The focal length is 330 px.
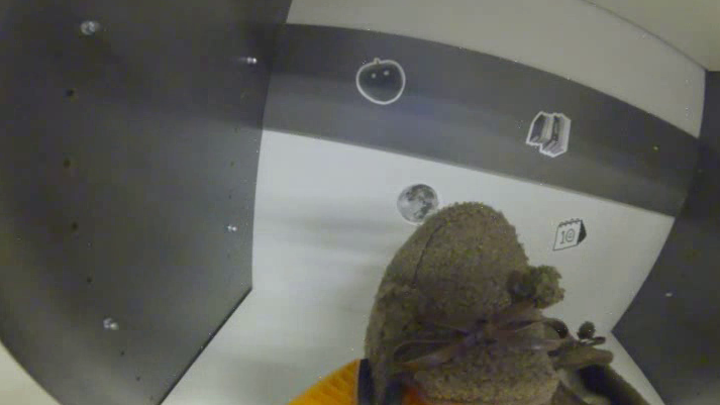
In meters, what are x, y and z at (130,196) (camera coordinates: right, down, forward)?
(-0.113, -0.003, 0.130)

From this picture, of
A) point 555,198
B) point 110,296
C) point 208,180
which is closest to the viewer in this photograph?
point 110,296

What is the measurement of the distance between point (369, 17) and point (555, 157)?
0.23m

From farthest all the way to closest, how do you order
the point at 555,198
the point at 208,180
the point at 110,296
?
the point at 555,198, the point at 208,180, the point at 110,296

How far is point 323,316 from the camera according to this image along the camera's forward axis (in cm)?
32.8

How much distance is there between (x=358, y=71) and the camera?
267mm

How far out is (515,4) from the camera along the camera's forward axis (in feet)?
0.74

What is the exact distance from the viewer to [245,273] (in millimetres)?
324

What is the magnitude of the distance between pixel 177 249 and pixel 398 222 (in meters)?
0.20

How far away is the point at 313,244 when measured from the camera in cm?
32.4

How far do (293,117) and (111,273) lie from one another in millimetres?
215

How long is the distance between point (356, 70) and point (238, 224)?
192 millimetres

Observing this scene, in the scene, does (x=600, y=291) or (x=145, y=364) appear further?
(x=600, y=291)

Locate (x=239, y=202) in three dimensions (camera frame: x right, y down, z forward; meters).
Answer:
(-0.107, 0.000, 0.273)

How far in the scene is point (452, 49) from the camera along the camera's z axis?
25.2 cm

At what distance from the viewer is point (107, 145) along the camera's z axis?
0.347 ft

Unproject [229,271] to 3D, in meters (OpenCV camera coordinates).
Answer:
(-0.122, 0.073, 0.278)

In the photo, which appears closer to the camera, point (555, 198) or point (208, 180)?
point (208, 180)

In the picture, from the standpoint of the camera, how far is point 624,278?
30.5cm

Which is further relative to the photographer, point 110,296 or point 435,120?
point 435,120

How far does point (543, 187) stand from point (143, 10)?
34.7cm

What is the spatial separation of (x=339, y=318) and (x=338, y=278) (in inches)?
2.03

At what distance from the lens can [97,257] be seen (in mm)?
110
